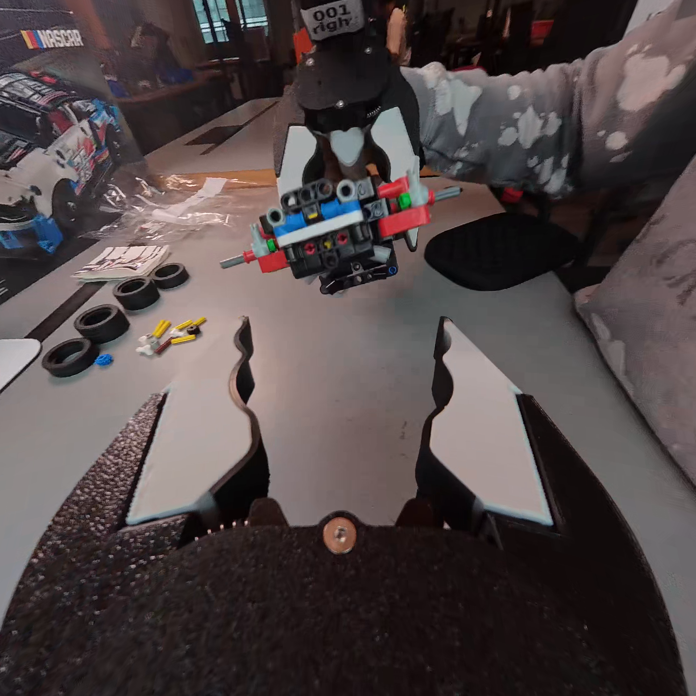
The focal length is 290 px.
Judging by eye, the black chair seen at <501, 248> is 13.9 inches from the camera.
From the viewpoint of this photo, the sticker sheet seen at <124, 260> is 16.7 inches away.
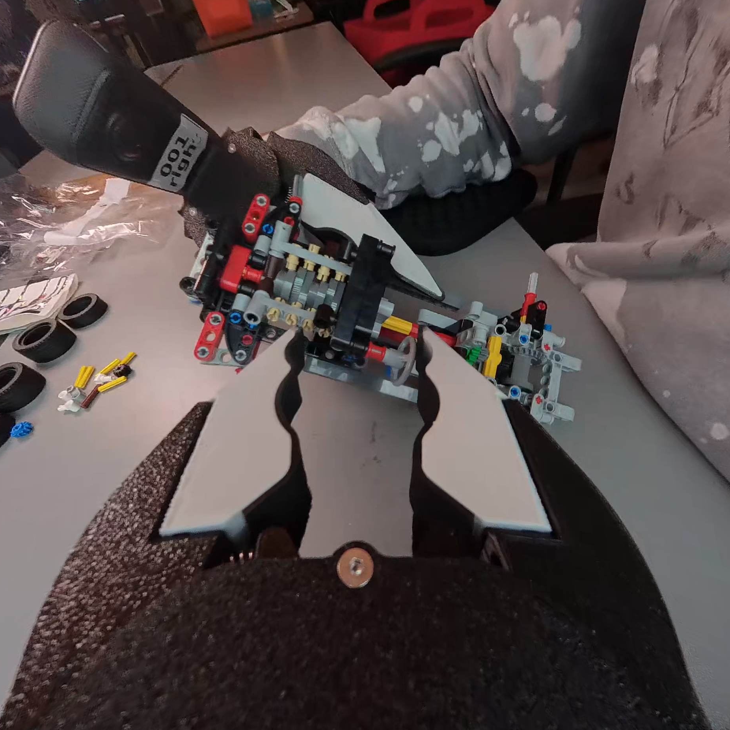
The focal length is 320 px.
Judging by eye, pixel <110, 426> is 10.3 inches from the camera.
From the viewpoint of this photo, pixel <444, 260> is 12.4 inches away.
